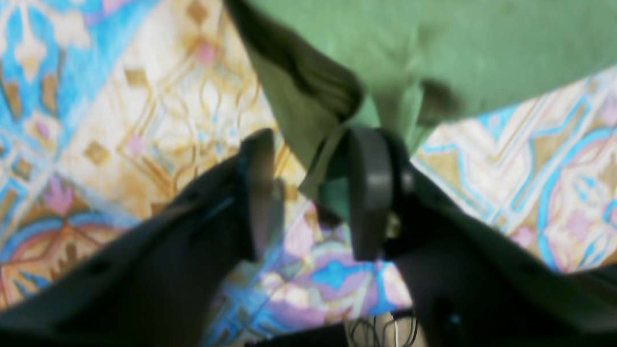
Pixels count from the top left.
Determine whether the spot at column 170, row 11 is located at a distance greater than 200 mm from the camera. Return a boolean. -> False
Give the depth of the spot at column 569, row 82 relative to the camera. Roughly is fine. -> 138 mm
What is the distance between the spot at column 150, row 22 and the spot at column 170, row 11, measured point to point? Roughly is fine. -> 9 mm
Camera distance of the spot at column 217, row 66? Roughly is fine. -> 124 mm
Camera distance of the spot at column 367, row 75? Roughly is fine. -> 128 mm
